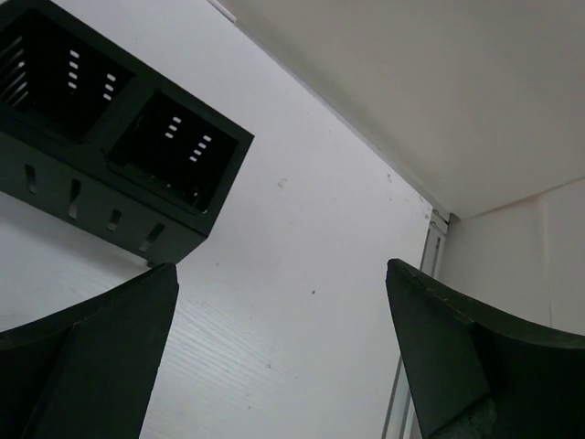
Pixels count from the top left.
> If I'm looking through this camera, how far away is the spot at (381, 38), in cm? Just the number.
50.0
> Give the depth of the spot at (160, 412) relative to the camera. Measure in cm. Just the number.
32.1
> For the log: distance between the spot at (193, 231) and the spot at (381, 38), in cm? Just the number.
40.6
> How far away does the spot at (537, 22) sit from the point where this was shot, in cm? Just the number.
41.7
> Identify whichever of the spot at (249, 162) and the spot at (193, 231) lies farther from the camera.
spot at (249, 162)
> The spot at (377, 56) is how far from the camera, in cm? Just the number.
52.1
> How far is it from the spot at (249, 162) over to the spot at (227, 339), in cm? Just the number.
21.8
